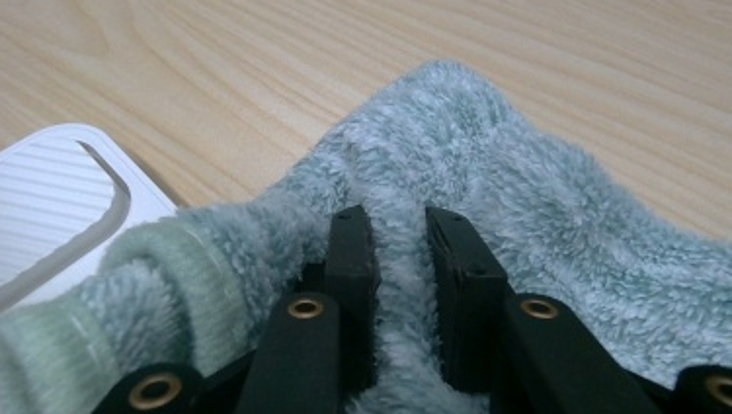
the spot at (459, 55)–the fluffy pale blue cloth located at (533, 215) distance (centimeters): 9.4
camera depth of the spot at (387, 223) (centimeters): 9.9
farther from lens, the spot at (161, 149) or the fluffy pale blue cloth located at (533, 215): spot at (161, 149)
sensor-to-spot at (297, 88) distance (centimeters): 16.1
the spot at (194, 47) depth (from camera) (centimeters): 17.3
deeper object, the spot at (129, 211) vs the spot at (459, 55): spot at (459, 55)
